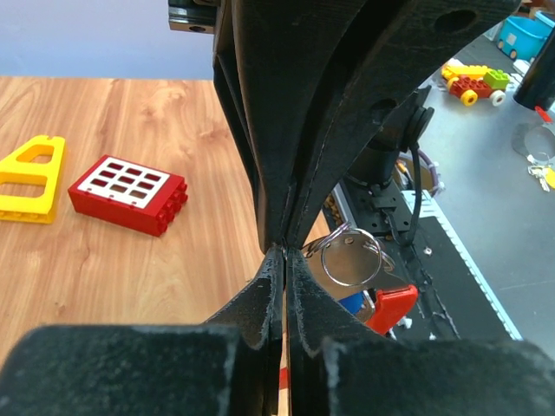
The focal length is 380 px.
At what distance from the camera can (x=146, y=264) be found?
36.3 centimetres

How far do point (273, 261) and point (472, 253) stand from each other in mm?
368

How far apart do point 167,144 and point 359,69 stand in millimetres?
444

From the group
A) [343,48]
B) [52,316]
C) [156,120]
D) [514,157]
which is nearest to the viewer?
[343,48]

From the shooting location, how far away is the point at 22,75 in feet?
2.053

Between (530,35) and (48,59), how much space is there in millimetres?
3618

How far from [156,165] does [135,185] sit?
7.9 centimetres

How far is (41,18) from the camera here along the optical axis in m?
0.573

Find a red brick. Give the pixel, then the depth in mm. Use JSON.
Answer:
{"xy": [127, 193], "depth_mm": 381}

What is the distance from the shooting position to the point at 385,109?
0.101 metres

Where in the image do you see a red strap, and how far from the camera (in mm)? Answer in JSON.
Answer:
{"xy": [391, 305], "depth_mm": 176}

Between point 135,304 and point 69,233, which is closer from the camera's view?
point 135,304

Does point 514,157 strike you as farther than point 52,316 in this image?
Yes

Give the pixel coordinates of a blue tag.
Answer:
(353, 303)

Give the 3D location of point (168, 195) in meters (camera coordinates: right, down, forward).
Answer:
(-0.110, -0.013, 0.385)

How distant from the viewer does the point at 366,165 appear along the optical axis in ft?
1.459

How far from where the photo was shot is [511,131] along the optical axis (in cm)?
62.7

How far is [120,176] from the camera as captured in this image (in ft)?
1.303

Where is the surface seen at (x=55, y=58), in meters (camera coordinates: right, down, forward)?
(-0.360, -0.242, 0.615)

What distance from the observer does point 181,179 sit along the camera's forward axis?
1.327ft
